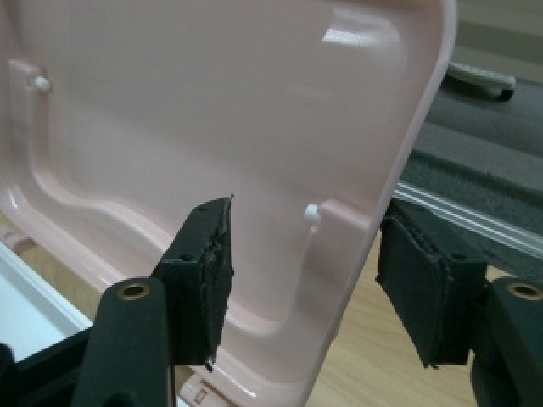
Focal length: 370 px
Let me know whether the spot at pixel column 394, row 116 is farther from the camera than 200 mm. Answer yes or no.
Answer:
no
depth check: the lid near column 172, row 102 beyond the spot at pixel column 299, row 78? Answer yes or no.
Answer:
yes
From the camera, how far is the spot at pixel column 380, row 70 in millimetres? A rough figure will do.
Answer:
97 mm
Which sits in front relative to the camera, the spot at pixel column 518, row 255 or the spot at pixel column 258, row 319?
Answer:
the spot at pixel column 258, row 319
